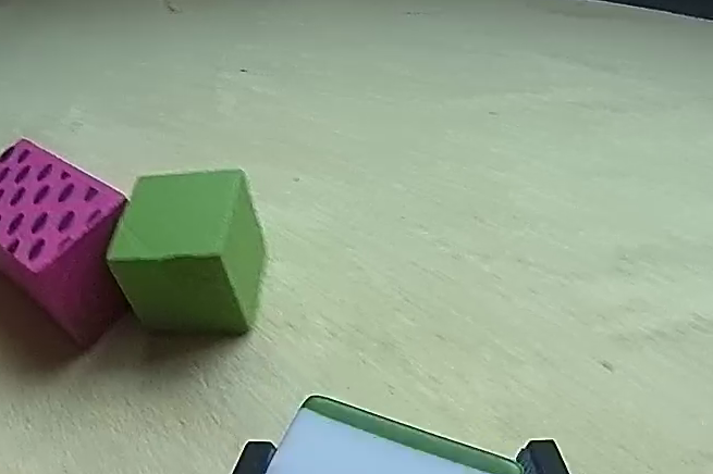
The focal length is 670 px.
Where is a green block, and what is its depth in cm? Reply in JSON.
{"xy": [186, 253], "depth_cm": 14.0}
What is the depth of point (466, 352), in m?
0.15
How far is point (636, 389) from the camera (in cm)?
14.6
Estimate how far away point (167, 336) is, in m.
0.16
